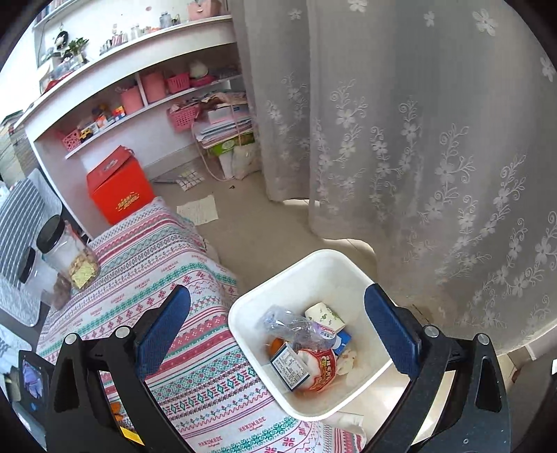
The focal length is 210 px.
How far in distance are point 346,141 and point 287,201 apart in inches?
18.03

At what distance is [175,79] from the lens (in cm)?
74.0

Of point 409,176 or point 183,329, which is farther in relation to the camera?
point 409,176

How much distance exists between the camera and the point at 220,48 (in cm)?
73.7

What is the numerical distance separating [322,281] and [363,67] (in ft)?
1.397

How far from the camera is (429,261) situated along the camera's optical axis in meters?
0.344

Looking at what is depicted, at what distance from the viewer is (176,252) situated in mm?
395

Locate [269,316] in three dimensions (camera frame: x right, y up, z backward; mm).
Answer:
(-17, -163, -371)

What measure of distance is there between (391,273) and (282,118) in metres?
0.521

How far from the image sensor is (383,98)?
0.326 meters

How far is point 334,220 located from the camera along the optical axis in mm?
609

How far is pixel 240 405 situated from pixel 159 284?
0.254 meters

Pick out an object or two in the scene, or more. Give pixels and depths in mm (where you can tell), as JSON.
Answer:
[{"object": "red cup", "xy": [320, 369], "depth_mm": 356}, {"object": "flowered lace curtain", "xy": [418, 139]}, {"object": "crushed plastic bottle", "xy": [292, 324], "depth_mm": 366}, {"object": "paper cup", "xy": [326, 315], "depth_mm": 455}, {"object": "white shelves", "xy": [139, 87], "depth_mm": 649}, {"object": "blue-edged carton", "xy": [291, 368], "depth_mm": 365}]

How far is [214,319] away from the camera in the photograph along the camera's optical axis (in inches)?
11.85

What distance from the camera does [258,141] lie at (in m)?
0.815

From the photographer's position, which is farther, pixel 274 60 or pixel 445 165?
pixel 274 60

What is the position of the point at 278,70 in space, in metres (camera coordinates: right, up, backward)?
(-0.002, 0.435, -0.481)

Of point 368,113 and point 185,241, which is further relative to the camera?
point 185,241
